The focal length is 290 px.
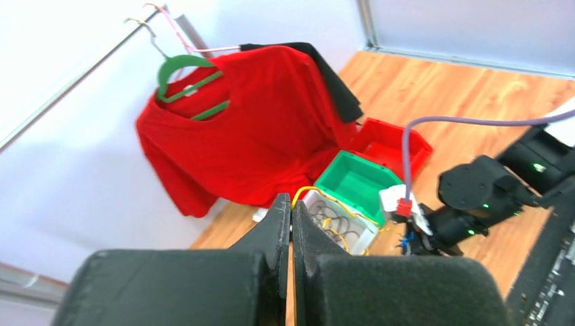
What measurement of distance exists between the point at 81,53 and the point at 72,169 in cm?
23.3

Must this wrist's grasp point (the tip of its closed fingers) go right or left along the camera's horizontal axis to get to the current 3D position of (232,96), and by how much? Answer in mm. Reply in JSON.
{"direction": "left", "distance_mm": 118}

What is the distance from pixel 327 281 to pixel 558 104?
0.908 m

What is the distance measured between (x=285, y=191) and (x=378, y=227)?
0.844ft

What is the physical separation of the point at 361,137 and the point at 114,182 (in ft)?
2.043

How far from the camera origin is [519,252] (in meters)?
0.547

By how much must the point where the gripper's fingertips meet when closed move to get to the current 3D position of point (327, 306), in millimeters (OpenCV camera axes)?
(5, -3, -116)

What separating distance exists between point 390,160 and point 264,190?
13.62 inches

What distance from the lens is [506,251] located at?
1.827ft

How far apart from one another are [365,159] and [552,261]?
0.408 m

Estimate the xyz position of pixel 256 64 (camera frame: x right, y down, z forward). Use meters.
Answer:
(-0.064, -0.180, 0.521)

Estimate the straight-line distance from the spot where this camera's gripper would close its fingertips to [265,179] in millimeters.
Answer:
667

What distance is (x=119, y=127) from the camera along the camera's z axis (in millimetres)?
633

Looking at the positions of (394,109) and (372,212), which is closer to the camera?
(372,212)

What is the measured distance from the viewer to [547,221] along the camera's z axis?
1.840ft

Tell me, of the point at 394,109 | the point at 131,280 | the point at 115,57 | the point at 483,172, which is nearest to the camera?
the point at 131,280

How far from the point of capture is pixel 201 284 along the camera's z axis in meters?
0.032

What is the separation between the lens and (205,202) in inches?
32.11

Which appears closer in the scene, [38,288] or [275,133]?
[38,288]

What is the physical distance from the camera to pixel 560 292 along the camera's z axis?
49.5 centimetres

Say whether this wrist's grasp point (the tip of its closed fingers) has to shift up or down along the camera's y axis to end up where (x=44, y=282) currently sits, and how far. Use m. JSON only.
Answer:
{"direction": "down", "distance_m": 0.169}

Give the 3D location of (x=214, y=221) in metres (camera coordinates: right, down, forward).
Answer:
(-0.241, 0.171, 0.902)

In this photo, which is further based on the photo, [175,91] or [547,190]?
[175,91]

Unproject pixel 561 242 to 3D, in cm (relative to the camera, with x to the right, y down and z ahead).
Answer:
(49.4, 14.1, 53.3)

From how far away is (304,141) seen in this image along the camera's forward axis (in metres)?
0.746

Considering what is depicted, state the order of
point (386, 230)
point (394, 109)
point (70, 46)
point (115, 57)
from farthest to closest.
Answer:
point (394, 109) > point (386, 230) > point (115, 57) > point (70, 46)

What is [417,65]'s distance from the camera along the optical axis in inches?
36.56
